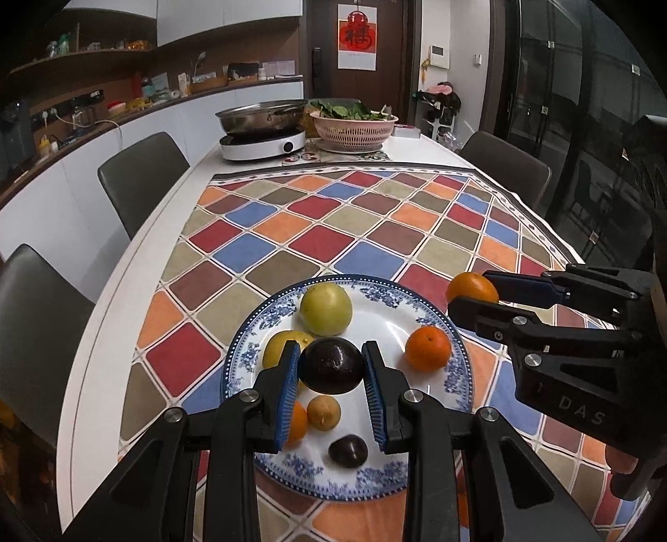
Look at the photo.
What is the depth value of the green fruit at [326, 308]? approximately 0.216 m
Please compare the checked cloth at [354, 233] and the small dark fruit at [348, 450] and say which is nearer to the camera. the small dark fruit
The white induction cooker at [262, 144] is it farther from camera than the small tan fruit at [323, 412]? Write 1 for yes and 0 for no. 1
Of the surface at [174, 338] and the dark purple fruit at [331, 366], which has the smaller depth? the dark purple fruit at [331, 366]
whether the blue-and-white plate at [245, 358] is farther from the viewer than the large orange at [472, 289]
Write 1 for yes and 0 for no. 1
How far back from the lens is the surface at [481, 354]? approximately 0.219 m
